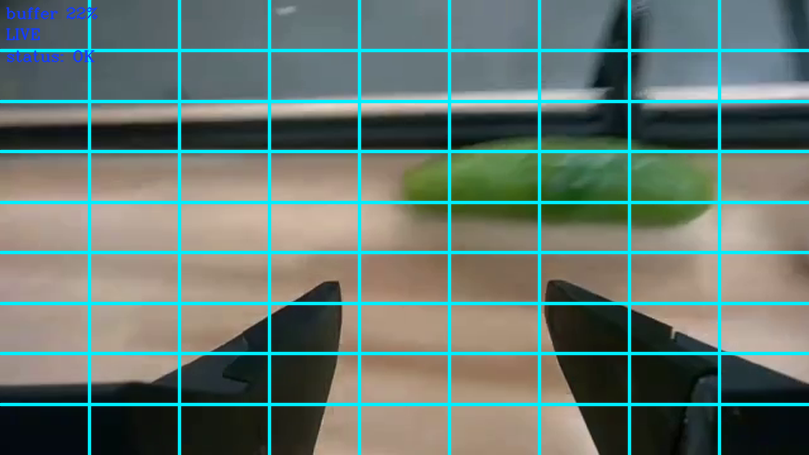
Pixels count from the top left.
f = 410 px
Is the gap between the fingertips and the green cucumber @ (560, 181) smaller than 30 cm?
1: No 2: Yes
2

